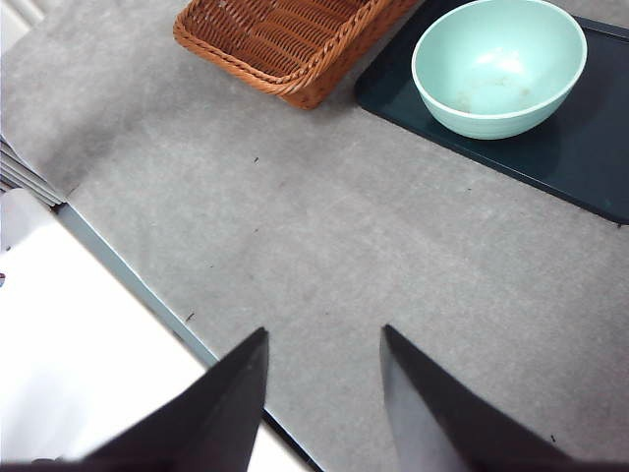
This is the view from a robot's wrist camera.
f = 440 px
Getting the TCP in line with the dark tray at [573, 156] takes 18.8 centimetres right and 0.6 centimetres up.
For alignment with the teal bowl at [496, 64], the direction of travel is right.
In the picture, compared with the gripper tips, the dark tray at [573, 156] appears higher.
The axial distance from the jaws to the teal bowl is 30.1 centimetres.
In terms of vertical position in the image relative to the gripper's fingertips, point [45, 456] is further down.
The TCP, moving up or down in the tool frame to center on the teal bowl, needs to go 7.0 centimetres up.
